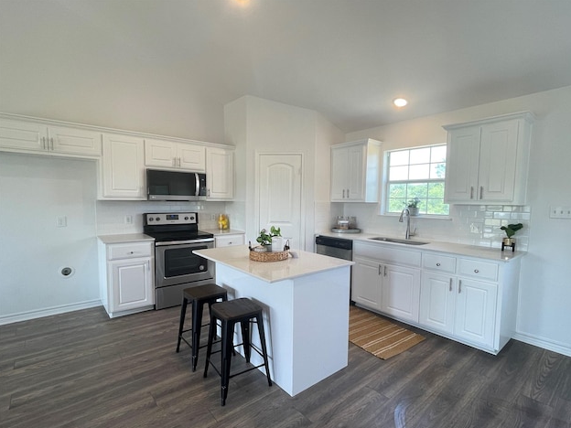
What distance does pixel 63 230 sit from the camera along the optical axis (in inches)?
136

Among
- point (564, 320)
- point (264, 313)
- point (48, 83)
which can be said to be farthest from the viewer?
point (48, 83)

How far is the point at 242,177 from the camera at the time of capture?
14.0 feet

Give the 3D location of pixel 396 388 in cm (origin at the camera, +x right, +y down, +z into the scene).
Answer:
(84, 131, 216)

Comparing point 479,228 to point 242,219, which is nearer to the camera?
point 479,228

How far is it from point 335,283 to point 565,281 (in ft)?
7.51

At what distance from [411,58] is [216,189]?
2932mm

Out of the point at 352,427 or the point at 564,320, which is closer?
the point at 352,427

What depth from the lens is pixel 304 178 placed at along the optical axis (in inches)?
166

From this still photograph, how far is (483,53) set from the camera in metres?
2.54

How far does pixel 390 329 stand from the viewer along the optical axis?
3.13 metres

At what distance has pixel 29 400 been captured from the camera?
79.2 inches

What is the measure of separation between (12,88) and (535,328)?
5.87m

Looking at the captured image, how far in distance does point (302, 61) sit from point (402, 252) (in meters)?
2.42

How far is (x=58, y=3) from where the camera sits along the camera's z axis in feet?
9.53

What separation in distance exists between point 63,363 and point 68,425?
2.78ft

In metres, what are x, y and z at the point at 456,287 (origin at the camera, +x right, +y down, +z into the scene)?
(1.68, 0.73, 2.82)

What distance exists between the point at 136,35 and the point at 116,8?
337 millimetres

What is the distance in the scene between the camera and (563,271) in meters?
2.70

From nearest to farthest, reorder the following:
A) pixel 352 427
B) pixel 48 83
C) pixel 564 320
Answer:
pixel 352 427
pixel 564 320
pixel 48 83

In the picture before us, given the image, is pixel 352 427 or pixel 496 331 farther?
pixel 496 331

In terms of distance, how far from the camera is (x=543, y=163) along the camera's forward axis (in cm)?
280

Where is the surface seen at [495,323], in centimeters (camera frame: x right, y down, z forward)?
(190, 99, 259)
